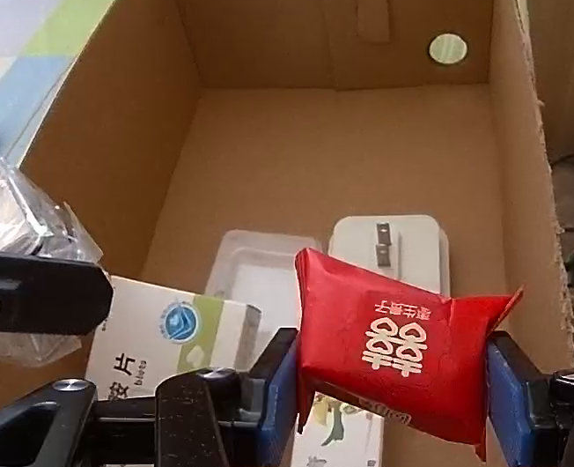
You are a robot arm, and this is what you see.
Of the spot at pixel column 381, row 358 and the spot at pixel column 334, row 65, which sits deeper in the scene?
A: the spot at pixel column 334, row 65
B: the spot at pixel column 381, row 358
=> A
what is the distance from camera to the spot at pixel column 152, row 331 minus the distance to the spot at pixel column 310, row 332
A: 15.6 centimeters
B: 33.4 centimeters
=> A
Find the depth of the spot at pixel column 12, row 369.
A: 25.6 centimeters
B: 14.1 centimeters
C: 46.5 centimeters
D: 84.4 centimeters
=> A
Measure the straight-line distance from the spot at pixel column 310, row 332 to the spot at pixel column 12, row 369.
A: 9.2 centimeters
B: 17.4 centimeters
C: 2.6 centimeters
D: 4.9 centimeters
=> B
